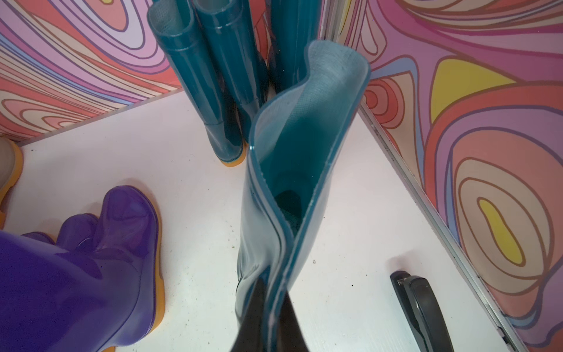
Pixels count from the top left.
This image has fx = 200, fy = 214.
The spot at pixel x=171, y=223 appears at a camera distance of 0.376 m.
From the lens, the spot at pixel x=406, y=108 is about 0.388 m away.
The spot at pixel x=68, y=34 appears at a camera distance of 0.375 m.
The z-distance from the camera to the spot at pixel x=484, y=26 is 0.234 m.
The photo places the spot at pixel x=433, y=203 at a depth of 0.388 m.
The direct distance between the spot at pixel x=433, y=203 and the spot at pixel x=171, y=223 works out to 0.513 m.
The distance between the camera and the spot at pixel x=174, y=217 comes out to 0.380 m.
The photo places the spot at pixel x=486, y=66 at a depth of 0.245 m.
